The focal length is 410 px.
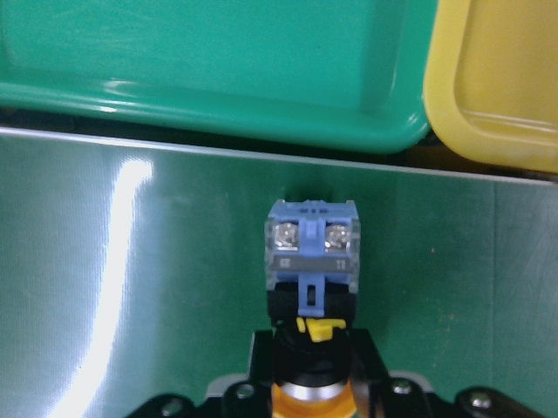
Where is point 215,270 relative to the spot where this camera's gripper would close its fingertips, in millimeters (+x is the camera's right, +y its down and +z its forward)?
(-39, -32, 7)

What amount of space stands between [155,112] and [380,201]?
0.117 metres

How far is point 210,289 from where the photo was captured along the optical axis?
0.553 ft

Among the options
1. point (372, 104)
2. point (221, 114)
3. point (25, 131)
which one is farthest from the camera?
point (372, 104)

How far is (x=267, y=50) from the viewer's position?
0.216 m

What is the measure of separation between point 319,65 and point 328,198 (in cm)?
9.2

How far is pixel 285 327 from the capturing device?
0.143m

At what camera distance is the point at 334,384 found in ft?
0.456

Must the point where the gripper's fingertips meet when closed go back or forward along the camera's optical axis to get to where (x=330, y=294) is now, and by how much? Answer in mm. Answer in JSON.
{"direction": "back", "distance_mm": 18}

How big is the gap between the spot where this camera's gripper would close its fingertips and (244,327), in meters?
0.030

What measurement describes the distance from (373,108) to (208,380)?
159 mm

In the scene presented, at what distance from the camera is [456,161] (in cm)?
21.2

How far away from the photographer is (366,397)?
0.406ft

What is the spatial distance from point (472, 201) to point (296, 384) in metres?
0.097

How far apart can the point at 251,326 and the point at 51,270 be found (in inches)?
3.40

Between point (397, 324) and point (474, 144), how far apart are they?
3.73 inches

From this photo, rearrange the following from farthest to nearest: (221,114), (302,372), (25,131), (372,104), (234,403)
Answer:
(372,104) → (221,114) → (25,131) → (302,372) → (234,403)

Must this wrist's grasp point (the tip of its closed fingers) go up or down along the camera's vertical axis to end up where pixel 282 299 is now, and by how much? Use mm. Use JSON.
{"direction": "up", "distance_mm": 26}

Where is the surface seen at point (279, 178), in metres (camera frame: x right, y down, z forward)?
(-0.001, -0.012, 0.160)

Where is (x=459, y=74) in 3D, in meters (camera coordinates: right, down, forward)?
(0.096, -0.072, 0.217)

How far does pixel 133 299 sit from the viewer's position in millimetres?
170

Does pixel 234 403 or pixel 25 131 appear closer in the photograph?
pixel 234 403

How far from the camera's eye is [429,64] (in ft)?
0.624

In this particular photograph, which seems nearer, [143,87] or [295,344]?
[295,344]

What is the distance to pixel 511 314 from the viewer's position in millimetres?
169

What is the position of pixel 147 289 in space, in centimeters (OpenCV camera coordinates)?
(-5.5, 3.4, 16.9)
